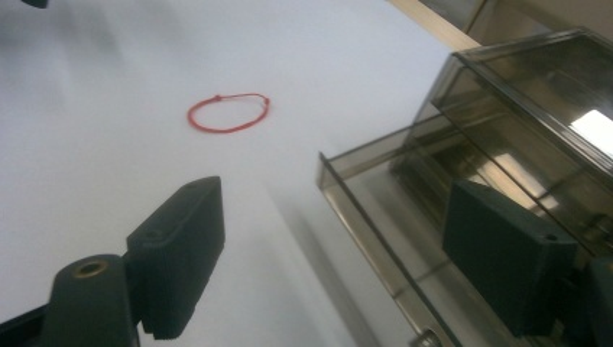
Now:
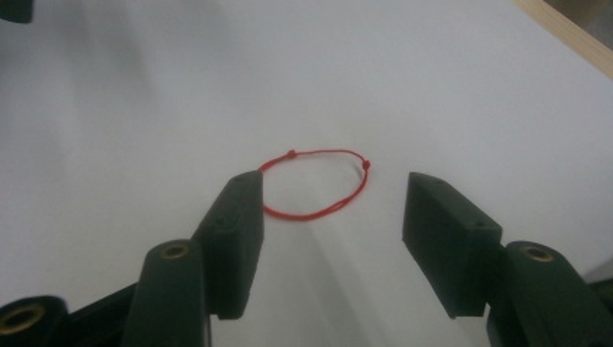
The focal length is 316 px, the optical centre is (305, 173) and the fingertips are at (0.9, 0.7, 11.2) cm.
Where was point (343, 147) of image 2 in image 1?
[253, 91]
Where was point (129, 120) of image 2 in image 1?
[107, 80]
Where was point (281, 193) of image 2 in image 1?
[209, 118]
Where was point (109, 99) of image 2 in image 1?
[92, 67]
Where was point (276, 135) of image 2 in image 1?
[209, 85]
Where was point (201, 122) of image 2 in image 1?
[156, 80]
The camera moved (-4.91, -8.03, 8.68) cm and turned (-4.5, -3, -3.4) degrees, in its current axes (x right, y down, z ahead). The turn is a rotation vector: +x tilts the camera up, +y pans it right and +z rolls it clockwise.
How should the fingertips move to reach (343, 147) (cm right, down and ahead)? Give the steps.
Same point in image 1: (253, 91)
Lens distortion: small
With the camera's turn undone = (253, 91) rotated by (4.5, 3, 3.4) degrees = (275, 62)
Shift in y = 62 − 147 = -85 px
Pixels from centre = 62 − 173 = -111 px
Depth = (focal length × move down − pixels from centre × move ahead) ÷ shift = (316 × (-8.03) − (-111) × 8.68) ÷ (-85) = (-2537.48 − (-963.48)) ÷ (-85) = -1574 ÷ (-85) = 18.5 cm
Right of the camera = (x − centre x) × depth ÷ focal length = (343 − 305) × 18.5 ÷ 316 = 2.2 cm
Down from the camera = (y − centre y) × depth ÷ focal length = (147 − 173) × 18.5 ÷ 316 = -1.5 cm
From the fingertips = (right, down, depth) − fingertips = (2.2, -1.5, 18.5) − (0.9, 0.7, 11.2) = (1.3, -2.2, 7.3) cm
Would closing now pinch that exact spot? no
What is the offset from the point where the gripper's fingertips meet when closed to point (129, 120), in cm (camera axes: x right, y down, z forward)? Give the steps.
Same point in image 1: (107, 80)
Lens distortion: small
With the camera's turn undone = (107, 80) rotated by (4.5, 3, 3.4) degrees = (131, 44)
Shift in y = 44 − 120 = -76 px
Pixels from centre = 44 − 173 = -129 px
Depth = (focal length × move down − pixels from centre × move ahead) ÷ shift = (316 × (-8.03) − (-129) × 8.68) ÷ (-76) = (-2537.48 − (-1119.72)) ÷ (-76) = -1417.76 ÷ (-76) = 18.7 cm
Right of the camera ≈ -10.6 cm
Down from the camera ≈ -3.2 cm
From the fingertips = (right, down, depth) − fingertips = (-10.6, -3.2, 18.7) − (0.9, 0.7, 11.2) = (-11.5, -3.9, 7.5) cm
Would closing now pinch that exact spot? no
